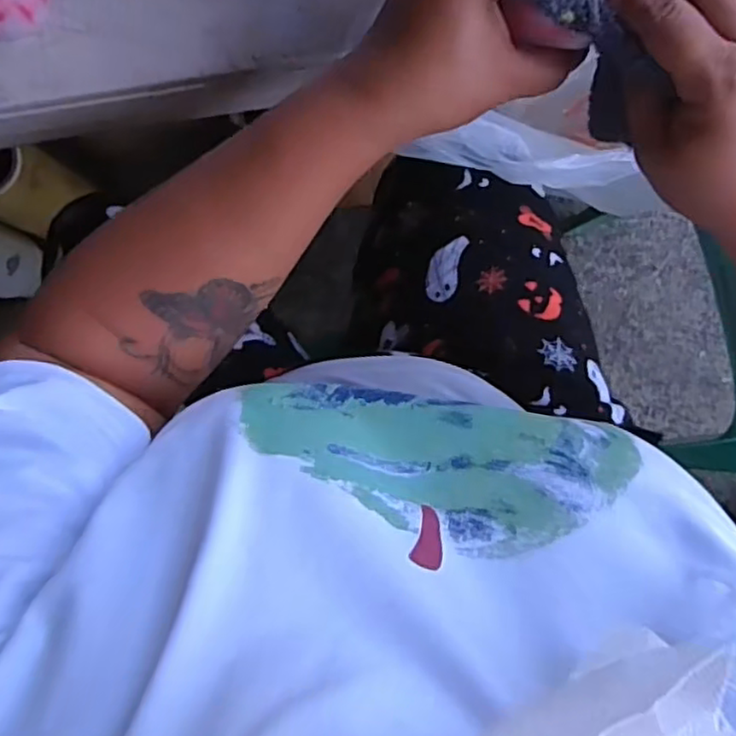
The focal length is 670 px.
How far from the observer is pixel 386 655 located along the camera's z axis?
0.651 feet

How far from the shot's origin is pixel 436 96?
0.28 m

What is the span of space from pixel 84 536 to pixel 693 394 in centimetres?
106.0

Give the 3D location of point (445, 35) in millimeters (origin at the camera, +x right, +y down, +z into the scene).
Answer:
(33, -144, 269)

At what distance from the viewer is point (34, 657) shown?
0.20 metres

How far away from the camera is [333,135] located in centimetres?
28.8

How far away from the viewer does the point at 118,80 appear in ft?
1.24

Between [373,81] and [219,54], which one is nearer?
[373,81]

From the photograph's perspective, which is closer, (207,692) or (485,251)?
(207,692)

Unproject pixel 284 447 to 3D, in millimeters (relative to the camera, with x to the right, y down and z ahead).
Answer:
(-30, 27, 253)

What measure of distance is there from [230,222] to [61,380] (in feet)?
0.32

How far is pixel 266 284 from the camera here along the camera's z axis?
0.33 metres

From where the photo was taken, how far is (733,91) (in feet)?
0.80

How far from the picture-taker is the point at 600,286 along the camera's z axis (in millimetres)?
1107

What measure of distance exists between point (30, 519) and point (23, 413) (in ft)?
0.15

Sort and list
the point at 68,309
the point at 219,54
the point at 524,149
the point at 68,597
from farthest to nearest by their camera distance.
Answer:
the point at 524,149, the point at 219,54, the point at 68,309, the point at 68,597

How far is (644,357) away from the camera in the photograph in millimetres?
1099

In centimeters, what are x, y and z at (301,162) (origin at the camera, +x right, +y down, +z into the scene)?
(-3.0, -9.5, 29.3)

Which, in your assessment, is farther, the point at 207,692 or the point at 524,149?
the point at 524,149

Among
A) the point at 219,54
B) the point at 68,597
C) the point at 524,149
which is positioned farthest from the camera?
the point at 524,149

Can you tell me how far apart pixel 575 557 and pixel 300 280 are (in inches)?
31.95

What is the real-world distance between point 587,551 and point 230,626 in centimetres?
12.2

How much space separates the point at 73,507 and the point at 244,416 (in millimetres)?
65
